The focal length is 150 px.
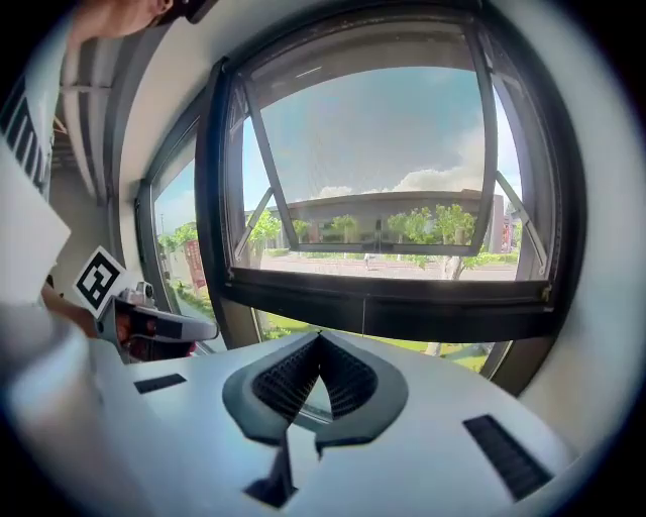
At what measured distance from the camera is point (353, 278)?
0.943 feet

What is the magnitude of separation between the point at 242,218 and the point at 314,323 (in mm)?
404

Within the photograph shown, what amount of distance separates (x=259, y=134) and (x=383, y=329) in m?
0.735

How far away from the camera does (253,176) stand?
1.709 ft

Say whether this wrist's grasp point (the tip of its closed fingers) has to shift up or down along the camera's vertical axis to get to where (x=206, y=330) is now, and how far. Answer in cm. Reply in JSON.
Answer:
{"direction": "down", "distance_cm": 3.6}

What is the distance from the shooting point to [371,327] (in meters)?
0.273

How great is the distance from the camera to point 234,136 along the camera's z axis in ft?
1.279

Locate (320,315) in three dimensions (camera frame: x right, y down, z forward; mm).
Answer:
(-3, 126, 315)

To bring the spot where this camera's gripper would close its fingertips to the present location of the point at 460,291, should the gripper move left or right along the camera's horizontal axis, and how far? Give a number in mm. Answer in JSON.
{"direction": "right", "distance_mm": 247}

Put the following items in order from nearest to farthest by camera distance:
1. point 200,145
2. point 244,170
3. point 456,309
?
point 456,309
point 200,145
point 244,170

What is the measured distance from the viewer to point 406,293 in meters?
0.244

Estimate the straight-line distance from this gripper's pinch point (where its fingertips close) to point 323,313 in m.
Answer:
0.214

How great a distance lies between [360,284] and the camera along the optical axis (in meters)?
0.280

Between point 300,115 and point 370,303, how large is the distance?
1.979ft

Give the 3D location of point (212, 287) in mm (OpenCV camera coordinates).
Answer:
(-347, 98, 422)

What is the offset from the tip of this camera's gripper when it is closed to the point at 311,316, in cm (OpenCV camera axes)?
(-1.6, 8.0, 21.9)

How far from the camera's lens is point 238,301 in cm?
42.8

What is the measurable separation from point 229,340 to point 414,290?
0.589m

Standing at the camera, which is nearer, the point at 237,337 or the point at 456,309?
the point at 456,309

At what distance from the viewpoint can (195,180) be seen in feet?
1.197

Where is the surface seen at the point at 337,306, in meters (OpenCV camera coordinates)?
(0.031, 0.099, 0.293)

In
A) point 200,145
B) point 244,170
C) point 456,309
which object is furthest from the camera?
point 244,170

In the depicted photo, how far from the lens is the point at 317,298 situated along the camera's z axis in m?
0.310

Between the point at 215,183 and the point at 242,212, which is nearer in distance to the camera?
the point at 215,183

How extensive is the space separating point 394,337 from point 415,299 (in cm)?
8.8

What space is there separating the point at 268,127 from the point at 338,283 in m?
0.615

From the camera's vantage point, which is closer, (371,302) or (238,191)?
(371,302)
